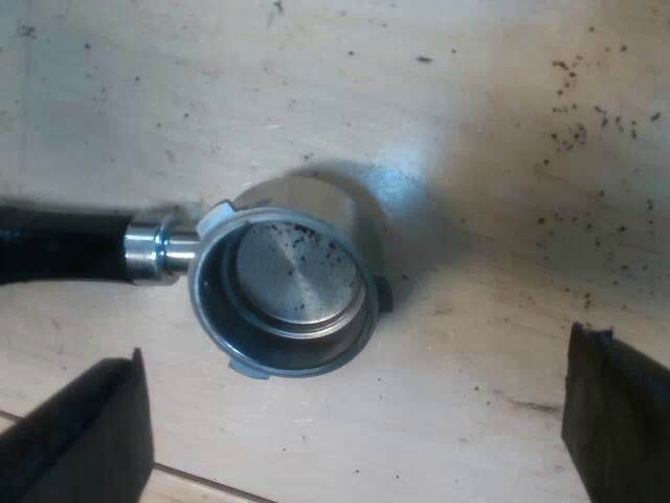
<question>How much farther away does the pale wooden table at 450,439 sit than the surface at 622,454?
(A) 47 cm
(B) 14 cm
(C) 87 cm
(D) 26 cm</question>
<answer>(B) 14 cm</answer>
<question>What's the camera's distance to the surface at 112,275?
(A) 40 cm
(B) 22 cm</question>
<answer>(B) 22 cm</answer>
<question>depth check: the surface at 111,307 vs the surface at 497,200, which is farther
(A) the surface at 111,307
(B) the surface at 497,200</question>
<answer>(A) the surface at 111,307</answer>
<question>Tell me if the metal holder at 284,288 is nearer to the camera than 40 cm.
(A) No
(B) Yes</question>
<answer>(B) Yes</answer>
<question>The surface at 366,420 closer than 40 cm to the lens?
(A) Yes
(B) No</question>
<answer>(A) Yes</answer>
